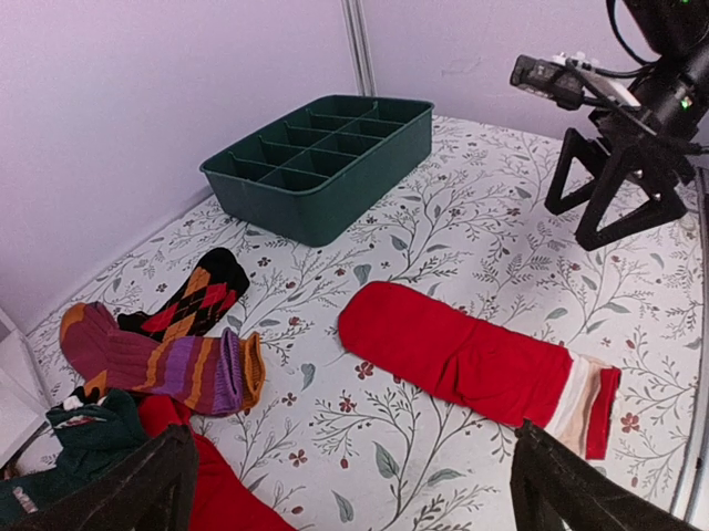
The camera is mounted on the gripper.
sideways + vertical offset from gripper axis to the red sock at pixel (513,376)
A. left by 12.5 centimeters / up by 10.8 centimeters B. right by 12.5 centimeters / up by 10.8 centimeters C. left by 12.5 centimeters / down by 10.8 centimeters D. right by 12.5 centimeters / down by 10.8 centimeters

D. right by 12.5 centimeters / down by 10.8 centimeters

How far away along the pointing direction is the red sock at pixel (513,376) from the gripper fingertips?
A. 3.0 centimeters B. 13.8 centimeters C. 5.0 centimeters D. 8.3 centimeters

B. 13.8 centimeters

